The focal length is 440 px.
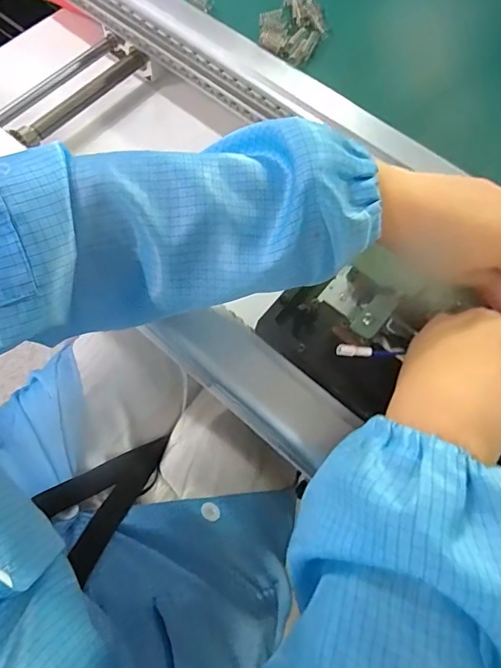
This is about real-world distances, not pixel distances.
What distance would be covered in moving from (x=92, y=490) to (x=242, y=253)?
30.8 centimetres

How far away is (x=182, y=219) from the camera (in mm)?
242

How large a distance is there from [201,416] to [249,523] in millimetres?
135

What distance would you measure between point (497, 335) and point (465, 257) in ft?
0.170

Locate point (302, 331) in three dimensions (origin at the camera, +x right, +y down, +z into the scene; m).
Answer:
(0.041, -0.003, 0.360)

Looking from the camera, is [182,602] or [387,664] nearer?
[387,664]

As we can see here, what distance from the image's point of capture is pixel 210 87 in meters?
0.476

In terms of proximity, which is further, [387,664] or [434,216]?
[434,216]

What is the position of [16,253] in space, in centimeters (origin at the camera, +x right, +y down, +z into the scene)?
(-12.2, -4.2, 21.8)

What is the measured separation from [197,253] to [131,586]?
30.2 cm

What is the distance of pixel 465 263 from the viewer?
28.1 centimetres

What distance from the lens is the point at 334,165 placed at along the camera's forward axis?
0.785 feet

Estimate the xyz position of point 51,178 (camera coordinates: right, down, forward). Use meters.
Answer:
(-0.108, -0.084, 0.225)

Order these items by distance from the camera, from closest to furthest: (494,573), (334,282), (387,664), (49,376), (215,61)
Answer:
(494,573)
(387,664)
(334,282)
(215,61)
(49,376)

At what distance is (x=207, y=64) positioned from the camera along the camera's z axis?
0.454 metres

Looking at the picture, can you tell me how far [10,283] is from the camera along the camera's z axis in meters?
0.220

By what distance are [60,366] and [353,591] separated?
0.431m

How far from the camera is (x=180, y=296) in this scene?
26.6 centimetres

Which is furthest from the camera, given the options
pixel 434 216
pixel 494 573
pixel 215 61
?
pixel 215 61

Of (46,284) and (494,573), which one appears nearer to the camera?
(494,573)

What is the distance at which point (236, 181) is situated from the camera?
0.817ft

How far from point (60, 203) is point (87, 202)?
0.014 meters

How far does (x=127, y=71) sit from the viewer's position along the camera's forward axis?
1.758 ft
